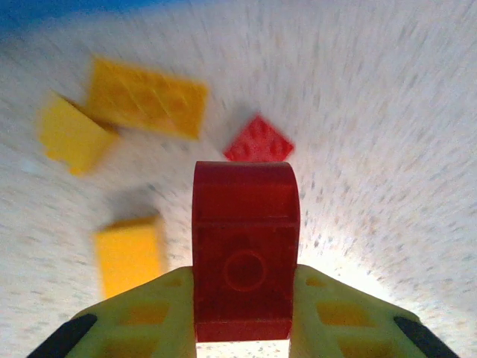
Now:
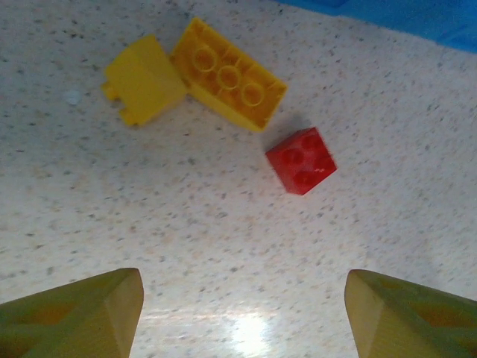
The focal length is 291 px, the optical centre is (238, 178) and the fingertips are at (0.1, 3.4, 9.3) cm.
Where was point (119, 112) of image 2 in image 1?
[68, 167]
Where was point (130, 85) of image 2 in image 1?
[59, 144]
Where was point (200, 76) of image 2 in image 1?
[123, 108]
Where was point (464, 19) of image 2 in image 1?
out of view
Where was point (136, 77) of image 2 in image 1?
[58, 136]
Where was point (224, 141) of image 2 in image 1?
[176, 157]
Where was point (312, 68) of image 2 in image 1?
[244, 50]
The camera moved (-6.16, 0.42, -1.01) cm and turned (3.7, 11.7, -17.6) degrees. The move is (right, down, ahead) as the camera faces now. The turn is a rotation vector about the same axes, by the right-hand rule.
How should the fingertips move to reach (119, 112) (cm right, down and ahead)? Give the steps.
Same point in image 1: (68, 167)
Lens distortion: small
With the camera's turn undone = (68, 167) rotated by (-3.7, -11.7, 17.6) degrees = (-11, 117)
Parallax in x = -11 − 119 = -130 px
Pixels from centre = -11 − 238 = -249 px
Depth = (focal length × move right − pixels from centre × move ahead) ÷ parallax = (291 × (-6.16) − (-249) × (-1.01)) ÷ (-130) = (-1792.56 − 251.49) ÷ (-130) = -2044.05 ÷ (-130) = 15.7 cm
Right of the camera = (x − centre x) × depth ÷ focal length = (119 − 238) × 15.7 ÷ 291 = -6.4 cm
Down from the camera = (y − centre y) × depth ÷ focal length = (112 − 178) × 15.7 ÷ 291 = -3.6 cm
From the fingertips = (right, down, depth) − fingertips = (-6.4, -3.6, 15.7) − (0.1, 3.4, 9.3) = (-6.5, -7.0, 6.4) cm
Would closing now pinch that exact spot? no
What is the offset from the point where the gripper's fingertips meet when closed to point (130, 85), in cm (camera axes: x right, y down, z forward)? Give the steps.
Same point in image 1: (59, 144)
Lens distortion: small
With the camera's turn undone = (59, 144) rotated by (-3.7, -11.7, 17.6) degrees = (-12, 89)
Parallax in x = -12 − 130 = -142 px
Pixels from centre = -12 − 238 = -250 px
Depth = (focal length × move right − pixels from centre × move ahead) ÷ parallax = (291 × (-6.16) − (-250) × (-1.01)) ÷ (-142) = (-1792.56 − 252.5) ÷ (-142) = -2045.06 ÷ (-142) = 14.4 cm
Right of the camera = (x − centre x) × depth ÷ focal length = (130 − 238) × 14.4 ÷ 291 = -5.3 cm
Down from the camera = (y − centre y) × depth ÷ focal length = (85 − 178) × 14.4 ÷ 291 = -4.6 cm
From the fingertips = (right, down, depth) − fingertips = (-5.3, -4.6, 14.4) − (0.1, 3.4, 9.3) = (-5.4, -8.0, 5.1) cm
Would closing now pinch that exact spot? no
